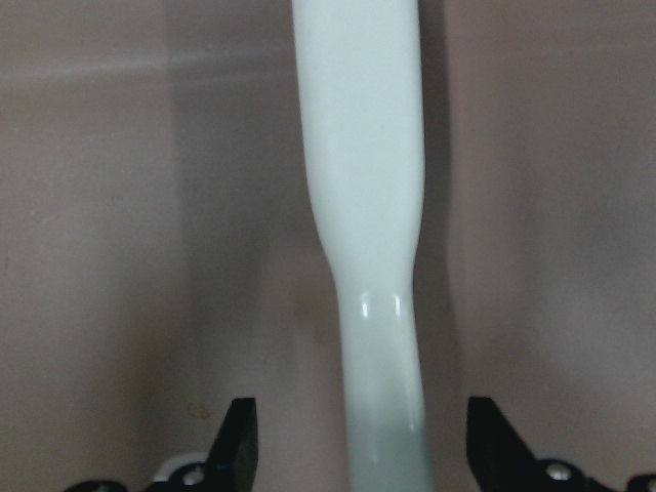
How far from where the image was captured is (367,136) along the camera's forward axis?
15.3cm

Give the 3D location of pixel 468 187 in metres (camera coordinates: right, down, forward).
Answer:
(0.060, -0.026, 0.205)

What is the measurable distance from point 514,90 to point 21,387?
25.0cm

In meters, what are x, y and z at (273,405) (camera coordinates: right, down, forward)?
(-0.025, 0.070, 0.210)

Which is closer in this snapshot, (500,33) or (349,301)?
(349,301)

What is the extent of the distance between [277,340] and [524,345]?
10.9cm

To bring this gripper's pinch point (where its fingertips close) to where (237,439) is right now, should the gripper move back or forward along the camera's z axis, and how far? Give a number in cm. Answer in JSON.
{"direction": "back", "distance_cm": 3.6}

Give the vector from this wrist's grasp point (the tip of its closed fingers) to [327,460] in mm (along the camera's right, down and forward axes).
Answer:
(-14, 38, 52)

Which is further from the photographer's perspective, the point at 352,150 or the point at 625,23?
the point at 625,23

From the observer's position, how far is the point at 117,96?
7.91 inches

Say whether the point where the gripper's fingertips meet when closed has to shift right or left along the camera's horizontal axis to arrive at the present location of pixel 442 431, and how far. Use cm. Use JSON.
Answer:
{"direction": "right", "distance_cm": 3.7}

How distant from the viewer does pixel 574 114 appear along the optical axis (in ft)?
0.669

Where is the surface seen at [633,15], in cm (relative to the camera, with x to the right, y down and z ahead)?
(12.9, -9.9, 20.1)

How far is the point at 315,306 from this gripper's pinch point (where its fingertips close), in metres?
0.060

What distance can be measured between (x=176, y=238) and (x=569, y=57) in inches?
7.28

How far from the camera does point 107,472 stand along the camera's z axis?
21.1 cm

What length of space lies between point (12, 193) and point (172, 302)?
83 millimetres

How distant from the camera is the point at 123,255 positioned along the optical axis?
0.205m

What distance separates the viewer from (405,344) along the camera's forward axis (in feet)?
0.494

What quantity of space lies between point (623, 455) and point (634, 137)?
14.2 cm

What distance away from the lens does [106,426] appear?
0.210m

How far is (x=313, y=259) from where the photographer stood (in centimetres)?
20.7

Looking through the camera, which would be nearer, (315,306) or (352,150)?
(352,150)

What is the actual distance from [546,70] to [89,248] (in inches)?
8.28

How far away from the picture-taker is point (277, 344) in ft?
0.685
